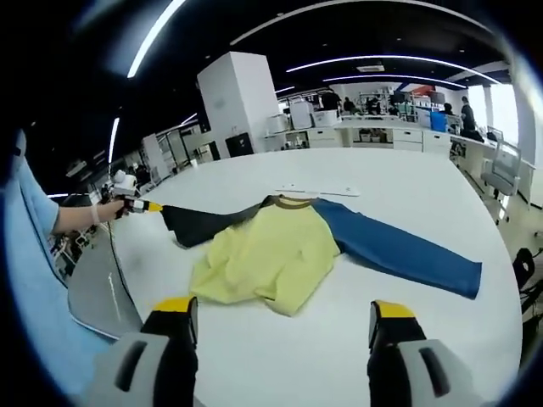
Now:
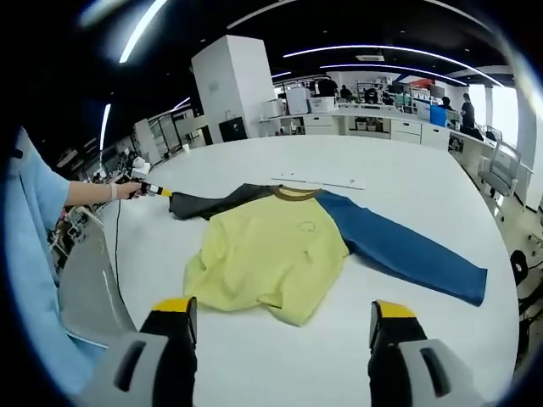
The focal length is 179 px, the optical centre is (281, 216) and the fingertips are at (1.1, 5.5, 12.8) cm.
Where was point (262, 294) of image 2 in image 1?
[259, 288]
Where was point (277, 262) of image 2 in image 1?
[274, 261]
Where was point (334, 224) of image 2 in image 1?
[328, 227]
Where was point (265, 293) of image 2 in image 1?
[262, 287]
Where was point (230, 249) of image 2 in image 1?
[233, 252]
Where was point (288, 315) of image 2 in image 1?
[281, 306]
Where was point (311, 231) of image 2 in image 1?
[306, 235]
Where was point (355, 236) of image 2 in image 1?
[346, 238]
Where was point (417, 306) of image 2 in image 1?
[406, 299]
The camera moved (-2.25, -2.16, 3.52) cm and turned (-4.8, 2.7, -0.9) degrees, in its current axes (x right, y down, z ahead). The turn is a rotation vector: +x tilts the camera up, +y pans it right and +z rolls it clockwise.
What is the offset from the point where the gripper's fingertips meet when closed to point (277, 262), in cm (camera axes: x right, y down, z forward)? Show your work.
In image 1: (274, 261)
Lens distortion: small
With the camera's turn undone = (274, 261) rotated by (4.8, -2.7, 0.9) degrees = (265, 245)
Parallax in y = 245 - 262 = -17 px
Pixels from centre = 245 - 216 = 29 px
Depth = (focal length * move down - pixels from centre * move ahead) / parallax = (179 * (-2.16) - 29 * 3.52) / (-17) = (-386.64 - 102.08) / (-17) = -488.72 / (-17) = 28.7 cm
Right of the camera = (x - centre x) * depth / focal length = (277 - 281) * 28.7 / 179 = -0.6 cm
Down from the camera = (y - centre y) * depth / focal length = (262 - 216) * 28.7 / 179 = 7.4 cm
Offset = (right, down, depth) - fingertips = (-0.6, 7.4, 28.7) - (1.1, 5.5, 12.8) = (-1.7, 1.9, 15.9) cm
Is that point where the fingertips would close? no
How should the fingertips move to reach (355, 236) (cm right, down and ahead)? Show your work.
In image 1: (346, 238)
Lens distortion: small
With the camera's turn undone = (346, 238) rotated by (4.8, -2.7, 0.9) degrees = (336, 224)
Parallax in x = 336 - 355 = -19 px
Pixels from centre = 336 - 281 = 55 px
Depth = (focal length * move right - pixels from centre * move ahead) / parallax = (179 * (-2.25) - 55 * 3.52) / (-19) = (-402.75 - 193.6) / (-19) = -596.35 / (-19) = 31.4 cm
Right of the camera ≈ 13.8 cm
Down from the camera ≈ 3.8 cm
Offset = (right, down, depth) - fingertips = (13.8, 3.8, 31.4) - (1.1, 5.5, 12.8) = (12.7, -1.7, 18.6) cm
Is that point where the fingertips would close? no
